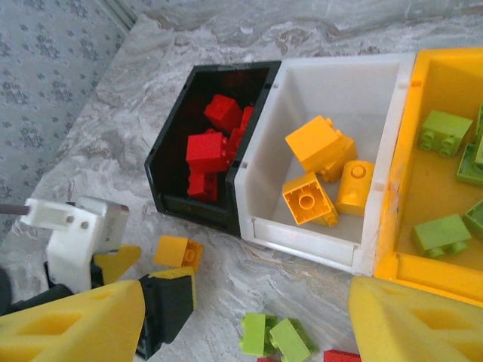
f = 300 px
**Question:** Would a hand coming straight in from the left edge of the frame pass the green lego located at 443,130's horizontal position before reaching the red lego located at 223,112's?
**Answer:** No

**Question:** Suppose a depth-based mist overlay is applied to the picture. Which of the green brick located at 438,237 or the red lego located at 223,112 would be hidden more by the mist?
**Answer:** The red lego

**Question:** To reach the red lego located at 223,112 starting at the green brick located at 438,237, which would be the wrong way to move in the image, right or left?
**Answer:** Right

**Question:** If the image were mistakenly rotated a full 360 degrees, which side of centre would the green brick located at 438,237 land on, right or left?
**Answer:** Right

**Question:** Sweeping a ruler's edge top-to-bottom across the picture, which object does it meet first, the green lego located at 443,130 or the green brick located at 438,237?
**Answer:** The green lego

